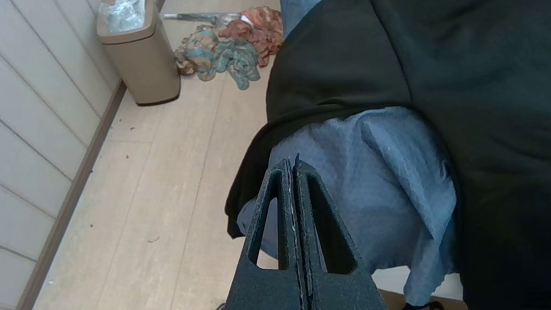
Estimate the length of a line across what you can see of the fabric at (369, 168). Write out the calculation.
Actual span ~ 20.8 cm
Opposite edges: (325, 121), (452, 256)
Span in pixels = sqrt((452 - 325)**2 + (256 - 121)**2) = 185 px
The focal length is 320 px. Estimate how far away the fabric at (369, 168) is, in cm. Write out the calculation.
Distance = focal length * actual span / span in pixels = 320 * 20.8 / 185 = 36.0 cm
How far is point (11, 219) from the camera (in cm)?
82.1
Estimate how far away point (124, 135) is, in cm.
116.7
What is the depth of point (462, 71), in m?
0.35
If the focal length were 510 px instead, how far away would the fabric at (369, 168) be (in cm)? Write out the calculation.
Distance = focal length * actual span / span in pixels = 510 * 20.8 / 185 = 57.3 cm
